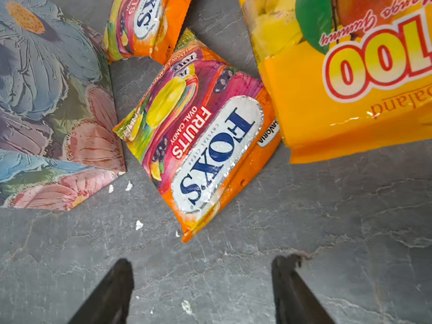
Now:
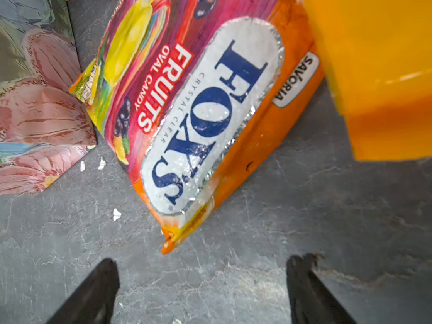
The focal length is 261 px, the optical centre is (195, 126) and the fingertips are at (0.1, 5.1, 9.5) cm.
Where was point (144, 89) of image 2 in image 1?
[178, 131]
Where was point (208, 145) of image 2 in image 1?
[218, 166]
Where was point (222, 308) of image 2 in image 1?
[220, 285]
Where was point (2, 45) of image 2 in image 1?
[74, 95]
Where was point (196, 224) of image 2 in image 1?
[207, 220]
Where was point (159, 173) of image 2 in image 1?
[185, 185]
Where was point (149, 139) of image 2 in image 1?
[180, 162]
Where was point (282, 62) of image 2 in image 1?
[263, 122]
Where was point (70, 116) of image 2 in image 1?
[111, 148]
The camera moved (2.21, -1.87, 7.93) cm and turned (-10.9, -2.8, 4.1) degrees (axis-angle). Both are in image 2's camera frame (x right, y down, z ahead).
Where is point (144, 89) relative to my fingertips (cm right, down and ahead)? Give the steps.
Same point in image 1: (178, 131)
Lens distortion: small
Without the rotation = (178, 131) rotated by (10.9, 2.8, -4.1) degrees = (189, 82)
Disparity in x = 189 - 144 = 45 px
Pixels from centre = 189 - 195 = -6 px
Depth = (focal length × move right - pixels from centre × move ahead) / disparity = (261 × 2.21 - (-6) × 7.93) / 45 = (576.81 - (-47.58)) / 45 = 624.39 / 45 = 13.9 cm
Right of the camera = (x - centre x) × depth / focal length = (144 - 195) × 13.9 / 261 = -2.7 cm
Down from the camera = (y - centre y) × depth / focal length = (89 - 126) × 13.9 / 261 = -2.0 cm
Offset = (right, down, depth) - fingertips = (-2.7, -2.0, 13.9) - (0.1, 5.1, 9.5) = (-2.8, -7.1, 4.4) cm
Would the fingertips close on that exact spot? no
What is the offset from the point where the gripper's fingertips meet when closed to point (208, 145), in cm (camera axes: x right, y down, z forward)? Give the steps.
Same point in image 1: (218, 166)
Lens distortion: small, but non-square pixels can throw off triangulation
Estimated depth ≈ 11.6 cm
Right of the camera = (x - centre x) × depth / focal length = (208 - 195) × 11.6 / 261 = 0.6 cm
Down from the camera = (y - centre y) × depth / focal length = (145 - 126) × 11.6 / 261 = 0.8 cm
Offset = (right, down, depth) - fingertips = (0.6, 0.8, 11.6) - (0.1, 5.1, 9.5) = (0.5, -4.3, 2.1) cm
Would the fingertips close on that exact spot? no
